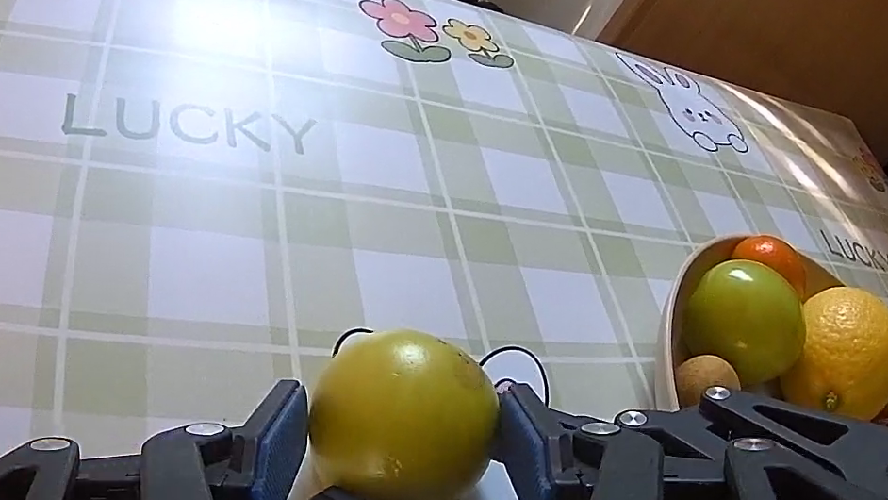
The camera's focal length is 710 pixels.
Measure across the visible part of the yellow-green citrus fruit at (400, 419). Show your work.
Real size: about 3.9 cm
Endpoints: (312, 388), (490, 451)
Apparent size = sqrt((490 - 312)^2 + (451 - 388)^2) = 189 px
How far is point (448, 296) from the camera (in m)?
0.228
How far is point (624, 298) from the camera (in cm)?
26.2
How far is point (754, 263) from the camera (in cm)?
23.7
